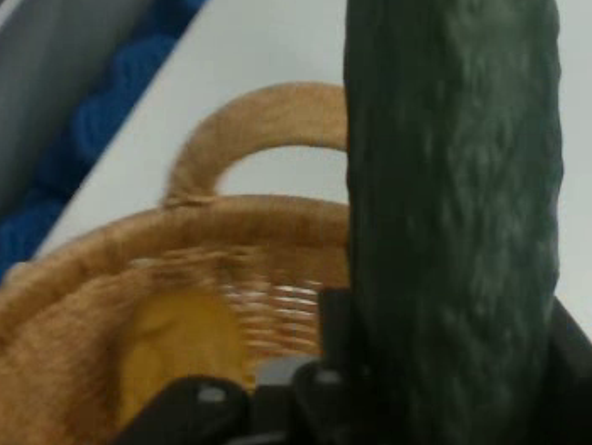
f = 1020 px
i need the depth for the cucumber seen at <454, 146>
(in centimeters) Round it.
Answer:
13 cm
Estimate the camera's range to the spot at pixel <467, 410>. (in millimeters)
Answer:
139 mm
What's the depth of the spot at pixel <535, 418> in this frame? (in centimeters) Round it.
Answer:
15 cm
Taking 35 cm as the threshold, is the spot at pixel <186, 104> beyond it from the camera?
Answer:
Yes
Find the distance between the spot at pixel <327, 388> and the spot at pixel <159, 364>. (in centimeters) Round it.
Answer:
25 cm
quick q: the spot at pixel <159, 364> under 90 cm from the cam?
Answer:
Yes
